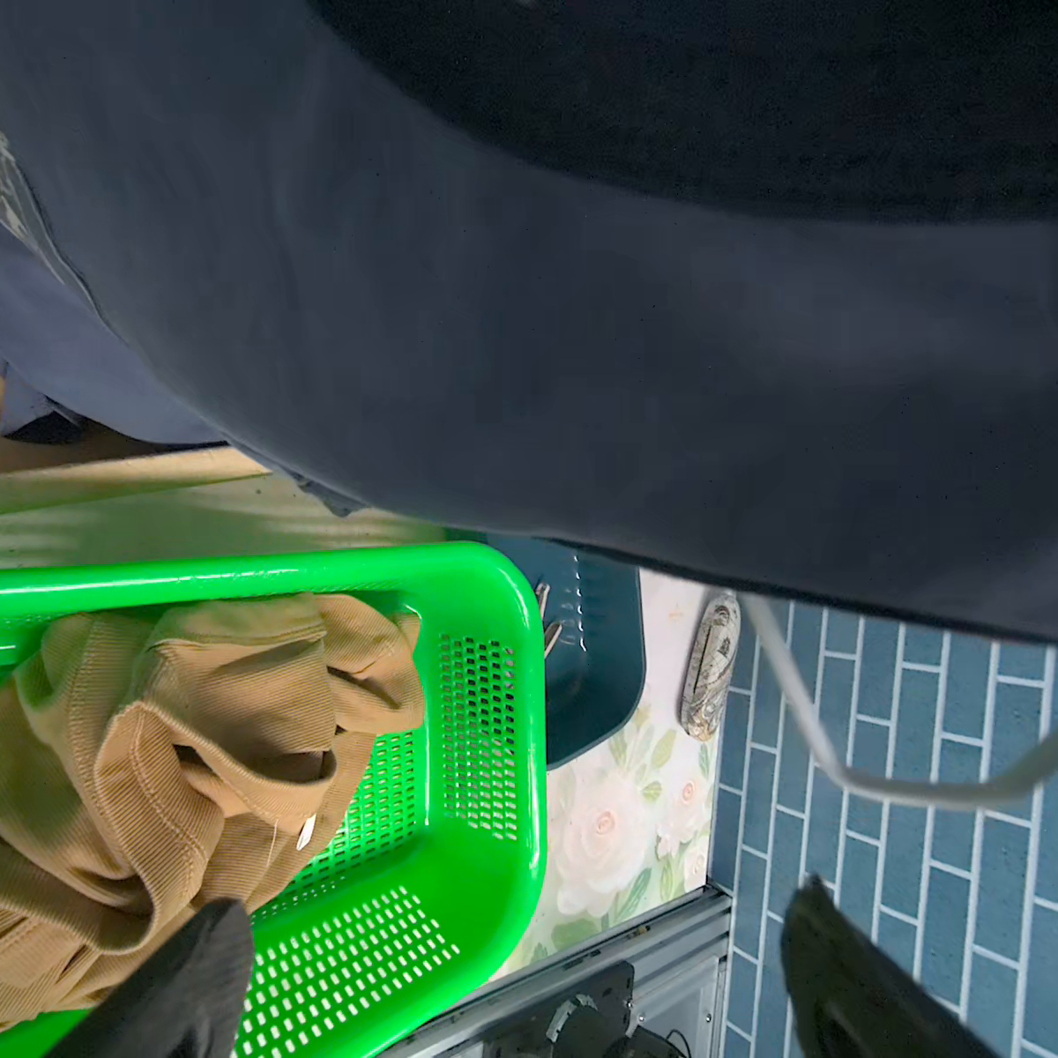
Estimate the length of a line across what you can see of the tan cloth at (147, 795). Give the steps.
True size: about 16.5 cm
Opposite edges: (25, 664), (253, 909)
Apparent size = sqrt((253 - 25)^2 + (909 - 664)^2) = 335 px
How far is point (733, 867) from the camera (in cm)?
78.4
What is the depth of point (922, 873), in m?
0.637
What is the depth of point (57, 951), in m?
0.265
